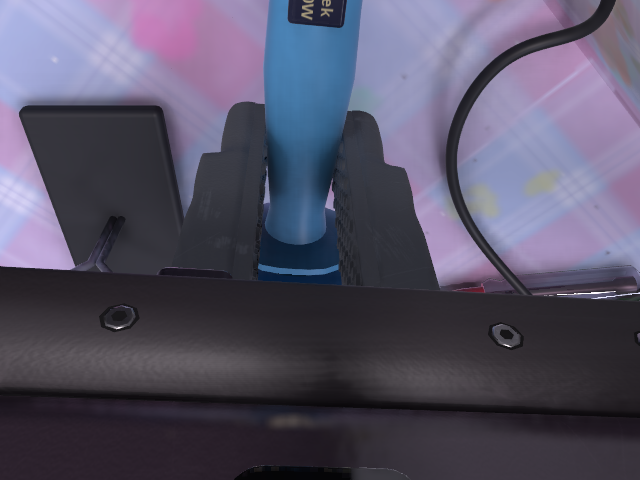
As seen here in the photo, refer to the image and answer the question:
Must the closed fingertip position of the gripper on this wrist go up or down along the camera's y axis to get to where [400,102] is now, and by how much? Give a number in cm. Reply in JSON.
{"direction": "up", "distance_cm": 2.8}

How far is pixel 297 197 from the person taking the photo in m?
0.148

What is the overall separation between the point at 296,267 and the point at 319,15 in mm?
66

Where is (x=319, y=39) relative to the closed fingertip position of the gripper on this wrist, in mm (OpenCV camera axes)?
(5, -14, -40)

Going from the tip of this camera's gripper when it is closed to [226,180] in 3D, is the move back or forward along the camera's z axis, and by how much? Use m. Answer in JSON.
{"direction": "back", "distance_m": 0.041}

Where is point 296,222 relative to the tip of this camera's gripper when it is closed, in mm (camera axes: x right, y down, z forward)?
(-1, 24, -7)

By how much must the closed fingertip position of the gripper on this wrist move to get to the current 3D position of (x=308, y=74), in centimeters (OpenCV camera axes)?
(0.3, -0.8, -3.6)

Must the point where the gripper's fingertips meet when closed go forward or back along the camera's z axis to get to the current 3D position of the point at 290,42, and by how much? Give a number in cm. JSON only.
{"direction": "back", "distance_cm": 3.9}

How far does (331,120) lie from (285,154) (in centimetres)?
1.5

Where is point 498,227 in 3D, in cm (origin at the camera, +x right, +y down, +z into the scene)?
(8.9, -0.6, 27.8)

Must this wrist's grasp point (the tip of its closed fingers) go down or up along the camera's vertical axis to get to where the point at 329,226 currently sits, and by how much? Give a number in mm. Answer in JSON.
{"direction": "down", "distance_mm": 25}

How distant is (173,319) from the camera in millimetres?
71

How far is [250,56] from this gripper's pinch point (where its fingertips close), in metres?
0.079

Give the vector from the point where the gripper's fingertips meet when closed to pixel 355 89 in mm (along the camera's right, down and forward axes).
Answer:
(20, -33, 70)

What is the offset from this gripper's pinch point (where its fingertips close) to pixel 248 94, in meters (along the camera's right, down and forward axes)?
(-0.024, -0.031, 0.072)

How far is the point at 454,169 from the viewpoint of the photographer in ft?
0.794

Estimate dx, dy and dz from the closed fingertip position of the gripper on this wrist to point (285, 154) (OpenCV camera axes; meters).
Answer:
(-0.003, 0.008, -0.021)

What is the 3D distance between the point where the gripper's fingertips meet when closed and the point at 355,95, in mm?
81

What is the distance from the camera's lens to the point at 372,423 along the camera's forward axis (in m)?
0.062
